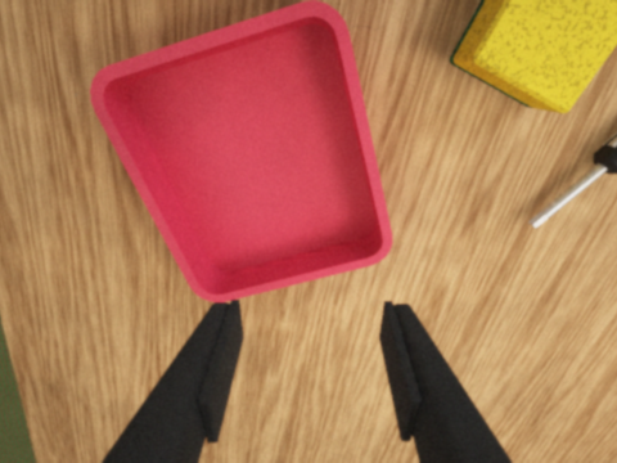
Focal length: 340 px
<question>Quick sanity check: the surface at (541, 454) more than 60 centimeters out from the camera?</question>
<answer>no</answer>
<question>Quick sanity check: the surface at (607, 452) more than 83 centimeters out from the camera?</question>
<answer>no</answer>
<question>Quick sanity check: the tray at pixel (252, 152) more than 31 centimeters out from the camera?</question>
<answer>no</answer>
